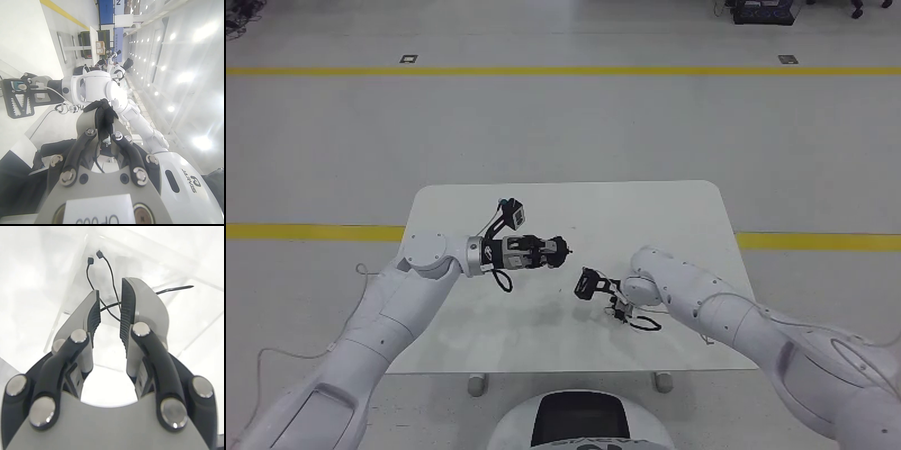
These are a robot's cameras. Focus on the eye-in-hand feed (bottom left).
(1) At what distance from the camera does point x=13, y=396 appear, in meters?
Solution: 0.074 m
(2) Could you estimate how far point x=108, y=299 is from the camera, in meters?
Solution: 0.148 m
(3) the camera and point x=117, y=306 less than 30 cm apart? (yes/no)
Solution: yes
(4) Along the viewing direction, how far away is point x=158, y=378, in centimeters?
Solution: 7.4 cm
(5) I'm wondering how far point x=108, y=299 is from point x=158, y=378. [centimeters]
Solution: 9.1 cm
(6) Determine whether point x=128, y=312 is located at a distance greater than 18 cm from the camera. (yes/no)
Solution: no
